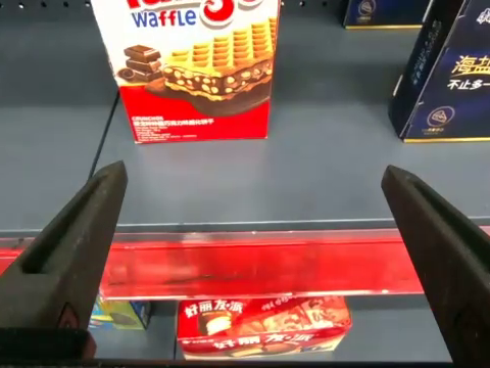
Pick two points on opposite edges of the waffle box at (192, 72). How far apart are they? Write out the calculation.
Actual size ≈ 9.8 cm
Edges: (112, 72), (273, 72)
Size in pixels = 273 - 112 = 161 px
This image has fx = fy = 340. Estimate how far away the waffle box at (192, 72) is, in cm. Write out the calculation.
Distance = focal length × actual size / size in pixels = 340 × 9.8 / 161 = 20.7 cm
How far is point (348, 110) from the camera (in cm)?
27.5
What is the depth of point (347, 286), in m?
0.21
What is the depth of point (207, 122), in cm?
23.5
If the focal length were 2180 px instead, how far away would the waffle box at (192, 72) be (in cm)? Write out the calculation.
Distance = focal length × actual size / size in pixels = 2180 × 9.8 / 161 = 132.7 cm
